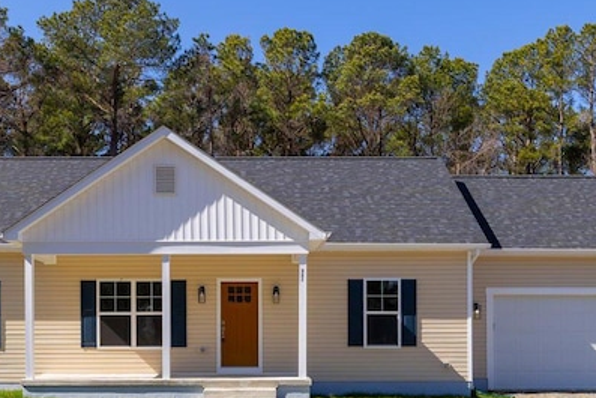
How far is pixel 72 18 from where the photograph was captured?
101 ft

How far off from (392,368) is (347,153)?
1719 centimetres

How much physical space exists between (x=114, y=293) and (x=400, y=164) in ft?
24.9

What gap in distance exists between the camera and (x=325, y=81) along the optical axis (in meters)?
33.2

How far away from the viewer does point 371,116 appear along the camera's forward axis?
31.4 m

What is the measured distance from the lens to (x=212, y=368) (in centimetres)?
1560

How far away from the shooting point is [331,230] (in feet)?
51.4

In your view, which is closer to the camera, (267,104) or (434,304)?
(434,304)

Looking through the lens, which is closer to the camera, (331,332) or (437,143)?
(331,332)

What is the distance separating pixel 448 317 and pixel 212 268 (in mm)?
4865

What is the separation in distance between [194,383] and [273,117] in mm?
18666

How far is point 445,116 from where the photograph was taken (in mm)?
32636

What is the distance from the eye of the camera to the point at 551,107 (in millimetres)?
32676

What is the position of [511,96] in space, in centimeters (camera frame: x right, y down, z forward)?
(899, -431, 3238)

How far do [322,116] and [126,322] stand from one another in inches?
683

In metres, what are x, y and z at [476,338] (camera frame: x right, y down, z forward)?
(3.76, 2.94, 16.23)

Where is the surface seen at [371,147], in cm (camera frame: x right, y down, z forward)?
(301, -209, 3139)

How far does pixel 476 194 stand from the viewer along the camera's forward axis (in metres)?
18.5

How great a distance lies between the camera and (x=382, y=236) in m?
15.5

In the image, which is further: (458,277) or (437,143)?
(437,143)

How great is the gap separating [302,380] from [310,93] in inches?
785
